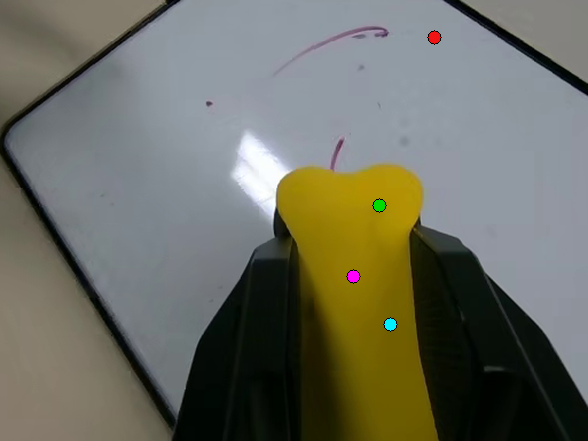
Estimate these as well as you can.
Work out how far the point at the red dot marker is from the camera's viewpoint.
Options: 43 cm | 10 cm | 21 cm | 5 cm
21 cm
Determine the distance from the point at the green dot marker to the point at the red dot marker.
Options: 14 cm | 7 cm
14 cm
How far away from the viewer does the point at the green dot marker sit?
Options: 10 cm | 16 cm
10 cm
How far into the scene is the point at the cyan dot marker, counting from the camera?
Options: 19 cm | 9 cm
9 cm
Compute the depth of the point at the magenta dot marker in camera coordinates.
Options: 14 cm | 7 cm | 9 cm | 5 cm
9 cm
